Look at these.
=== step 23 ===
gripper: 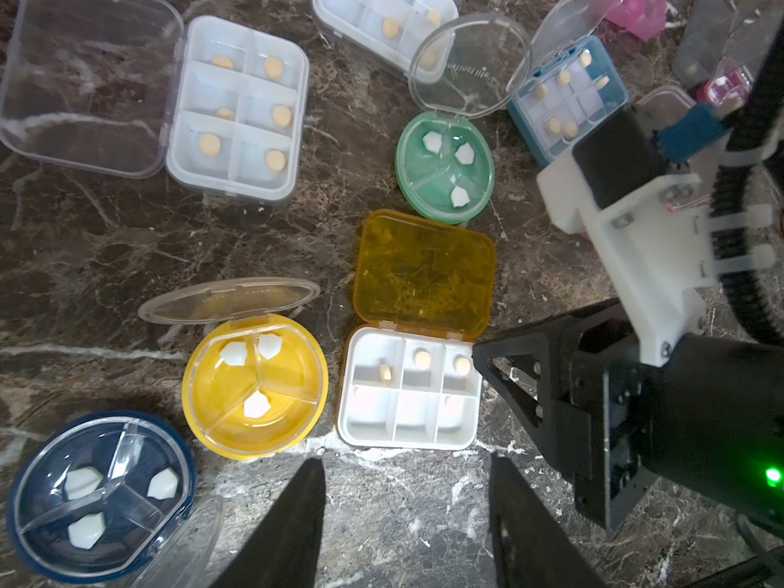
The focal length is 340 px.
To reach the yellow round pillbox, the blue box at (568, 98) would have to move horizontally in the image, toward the left.
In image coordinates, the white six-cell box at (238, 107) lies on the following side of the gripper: left.
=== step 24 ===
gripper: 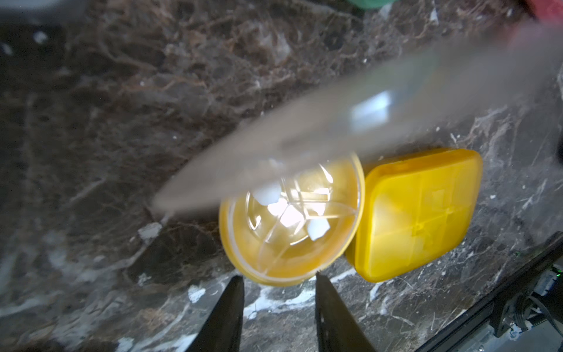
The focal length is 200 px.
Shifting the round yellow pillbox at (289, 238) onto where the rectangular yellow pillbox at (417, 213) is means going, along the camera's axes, 7.5cm to the right, 0.9cm up and 1.5cm forward.
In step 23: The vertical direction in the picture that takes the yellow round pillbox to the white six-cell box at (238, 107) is up.
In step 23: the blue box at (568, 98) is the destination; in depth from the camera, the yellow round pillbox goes farther
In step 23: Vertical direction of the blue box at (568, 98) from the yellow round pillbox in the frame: up
